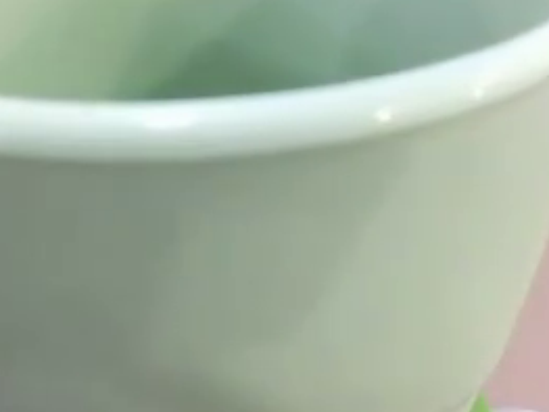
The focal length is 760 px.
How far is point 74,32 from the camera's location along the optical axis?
0.11 metres

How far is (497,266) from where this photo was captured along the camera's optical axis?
6.4cm

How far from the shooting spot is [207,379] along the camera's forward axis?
6.0 cm

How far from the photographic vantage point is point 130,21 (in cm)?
11.1

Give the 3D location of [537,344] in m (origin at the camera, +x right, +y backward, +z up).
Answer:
(0.083, -0.227, -0.044)

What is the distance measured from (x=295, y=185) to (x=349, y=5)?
6.7cm

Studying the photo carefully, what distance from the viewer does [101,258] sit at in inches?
2.01

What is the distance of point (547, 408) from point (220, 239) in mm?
188

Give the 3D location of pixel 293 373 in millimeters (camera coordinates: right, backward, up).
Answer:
(2, -61, -14)

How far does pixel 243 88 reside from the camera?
120 mm

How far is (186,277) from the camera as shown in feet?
0.17

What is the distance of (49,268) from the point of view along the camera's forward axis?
0.05m

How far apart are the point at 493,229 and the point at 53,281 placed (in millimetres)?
34

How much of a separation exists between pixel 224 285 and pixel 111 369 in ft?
0.04

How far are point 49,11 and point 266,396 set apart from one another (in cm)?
6.7

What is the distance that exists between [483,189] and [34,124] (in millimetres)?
32

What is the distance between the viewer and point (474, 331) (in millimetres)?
70

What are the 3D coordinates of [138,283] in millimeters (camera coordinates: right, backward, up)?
(-9, -53, -6)
